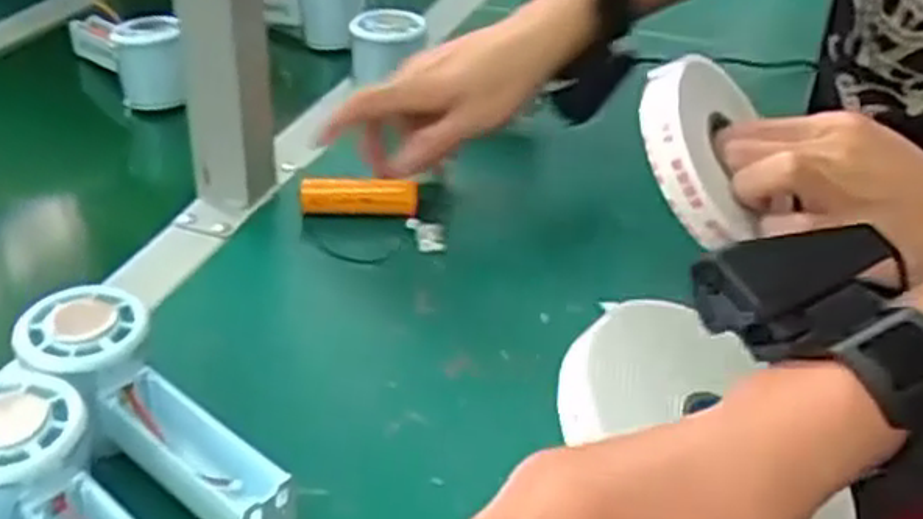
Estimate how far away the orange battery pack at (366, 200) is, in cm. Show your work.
Opposite edges: (298, 196), (419, 199)
Actual span ≈ 7.4 cm
Span in the image = √((419 − 298)² + (199 − 196)²) = 121 px
Focal length ≈ 1000 px
Depth = focal length × actual span / span in the image = 1000 × 7.4 / 121 = 61.2 cm
